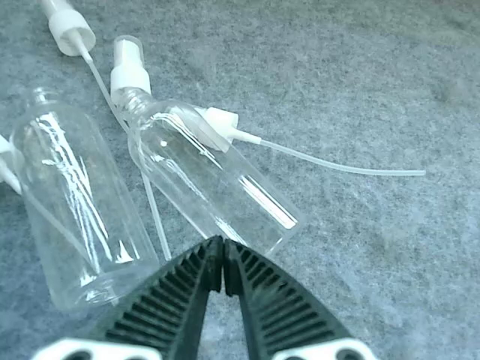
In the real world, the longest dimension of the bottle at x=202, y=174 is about 121 mm.
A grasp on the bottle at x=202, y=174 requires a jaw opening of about 50 mm.
